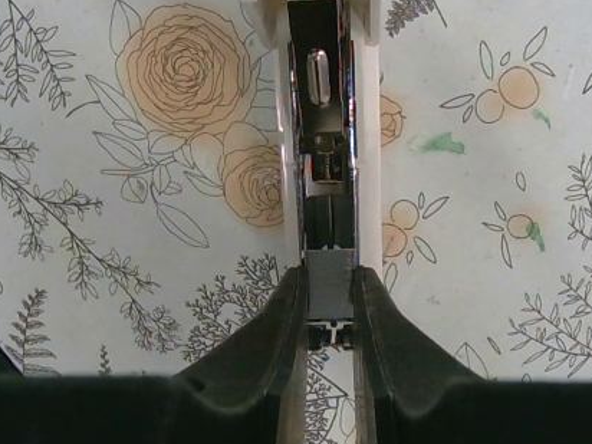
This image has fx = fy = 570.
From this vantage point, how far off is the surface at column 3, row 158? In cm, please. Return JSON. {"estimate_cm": 18.6}
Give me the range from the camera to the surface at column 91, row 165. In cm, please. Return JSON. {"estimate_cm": 18.3}
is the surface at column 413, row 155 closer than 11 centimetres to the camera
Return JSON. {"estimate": false}
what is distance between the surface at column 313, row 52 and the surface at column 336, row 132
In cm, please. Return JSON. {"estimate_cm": 2.3}
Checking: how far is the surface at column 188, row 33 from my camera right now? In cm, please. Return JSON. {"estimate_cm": 16.7}
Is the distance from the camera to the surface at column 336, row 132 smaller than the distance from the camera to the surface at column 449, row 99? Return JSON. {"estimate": true}
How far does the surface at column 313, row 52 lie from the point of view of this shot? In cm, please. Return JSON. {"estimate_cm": 12.4}
